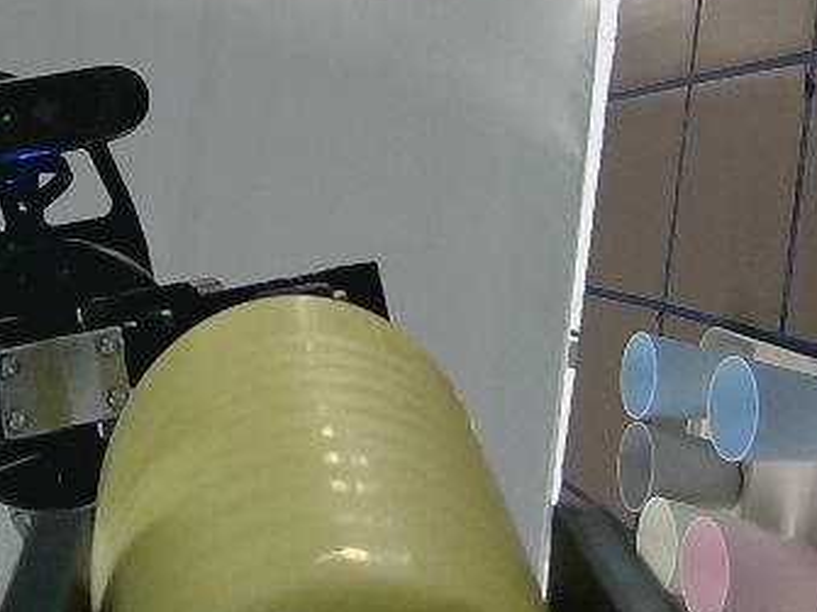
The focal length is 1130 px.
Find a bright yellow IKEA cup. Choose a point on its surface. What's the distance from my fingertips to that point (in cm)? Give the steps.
Where the fingertips would meet: pixel (322, 573), depth ~ 16.0 cm
Bright yellow IKEA cup: pixel (310, 571), depth ~ 11.3 cm
Ahead = object depth - fingertip depth = 11.3 - 16.0 = -4.7 cm
Right of the fingertips ~ -0.4 cm
Down from the fingertips ~ -1.7 cm
Distance = sqrt(ahead**2 + right**2 + down**2) = sqrt((-4.7)**2 + (-0.4)**2 + (-1.7)**2) = 5.0 cm
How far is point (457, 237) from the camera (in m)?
2.115
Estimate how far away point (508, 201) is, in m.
2.115
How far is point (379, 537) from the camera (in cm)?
11.8
